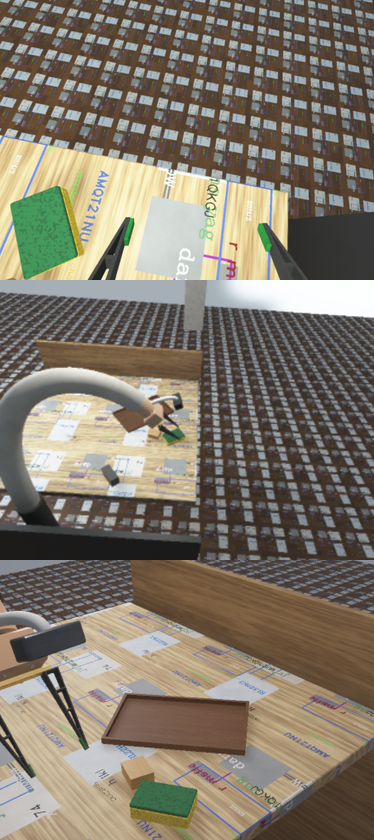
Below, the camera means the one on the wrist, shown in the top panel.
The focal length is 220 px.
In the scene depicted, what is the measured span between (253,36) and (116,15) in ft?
3.358

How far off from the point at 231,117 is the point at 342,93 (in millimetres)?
817

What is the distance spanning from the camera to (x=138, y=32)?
5.266 ft

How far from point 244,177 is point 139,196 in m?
1.047

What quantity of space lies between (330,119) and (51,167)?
1633 mm

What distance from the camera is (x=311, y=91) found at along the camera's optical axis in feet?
5.099

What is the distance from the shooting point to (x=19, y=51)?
144.4 cm

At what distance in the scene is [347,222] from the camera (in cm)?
44.5

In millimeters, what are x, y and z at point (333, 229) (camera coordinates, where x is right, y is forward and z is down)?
(310, 479, 191)

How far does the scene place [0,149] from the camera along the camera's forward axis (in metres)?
0.317

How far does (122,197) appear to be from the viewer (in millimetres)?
309

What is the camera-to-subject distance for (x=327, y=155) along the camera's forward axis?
54.34 inches

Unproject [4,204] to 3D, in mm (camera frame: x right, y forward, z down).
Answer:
(-246, 289, 87)

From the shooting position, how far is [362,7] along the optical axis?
1.943 meters

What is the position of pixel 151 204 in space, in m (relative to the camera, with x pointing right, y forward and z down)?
(-0.050, 0.309, 0.090)

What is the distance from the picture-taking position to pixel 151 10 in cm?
169.8

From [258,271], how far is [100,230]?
216 mm

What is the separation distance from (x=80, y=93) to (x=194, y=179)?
4.226 ft
